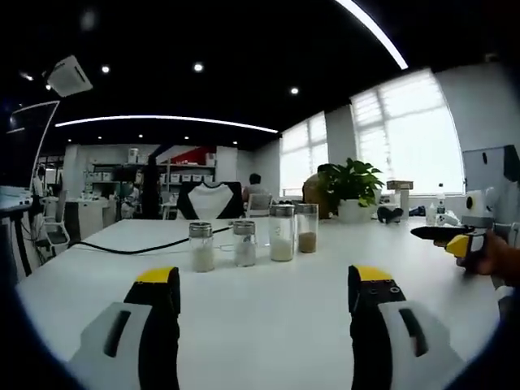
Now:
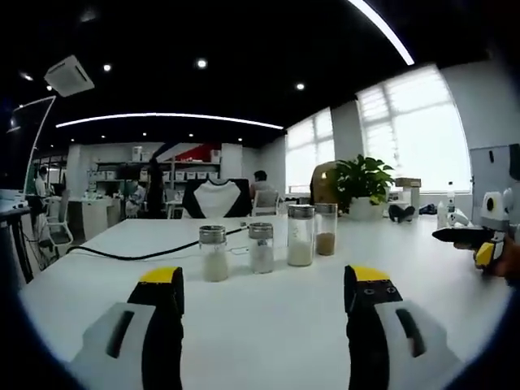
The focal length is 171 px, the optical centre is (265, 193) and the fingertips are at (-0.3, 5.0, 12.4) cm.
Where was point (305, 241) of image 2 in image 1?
[287, 239]
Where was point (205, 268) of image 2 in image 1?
[194, 261]
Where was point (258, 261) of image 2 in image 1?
[242, 255]
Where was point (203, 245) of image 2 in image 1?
[192, 240]
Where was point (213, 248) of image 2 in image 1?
[202, 243]
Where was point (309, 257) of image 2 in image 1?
[289, 253]
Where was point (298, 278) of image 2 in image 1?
[280, 272]
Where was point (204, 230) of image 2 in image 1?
[193, 225]
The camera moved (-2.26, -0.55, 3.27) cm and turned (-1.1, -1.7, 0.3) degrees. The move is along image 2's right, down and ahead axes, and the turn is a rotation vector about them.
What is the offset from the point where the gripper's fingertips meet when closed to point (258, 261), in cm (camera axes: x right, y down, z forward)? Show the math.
In image 1: (242, 255)
Lens distortion: too large to triangulate
Depth: about 28.3 cm
Right of the camera: about -1.1 cm
Down from the camera: about 11.8 cm
From the fingertips = (right, down, depth) - fingertips = (-1.1, 11.8, 28.3) - (-0.3, 5.0, 12.4) = (-0.8, 6.8, 15.9) cm
Would the fingertips close on that exact spot? no
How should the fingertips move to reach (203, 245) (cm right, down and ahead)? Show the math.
In image 1: (192, 240)
Lens distortion: small
Corrected for the turn = (192, 240) rotated by (1.1, 1.7, -0.3) degrees = (199, 236)
Disparity in y = 236 - 245 = -9 px, too small to triangulate
Depth: about 24.5 cm
Right of the camera: about -9.6 cm
Down from the camera: about 8.1 cm
From the fingertips = (right, down, depth) - fingertips = (-9.6, 8.1, 24.5) - (-0.3, 5.0, 12.4) = (-9.3, 3.1, 12.1) cm
Would the fingertips close on that exact spot? no
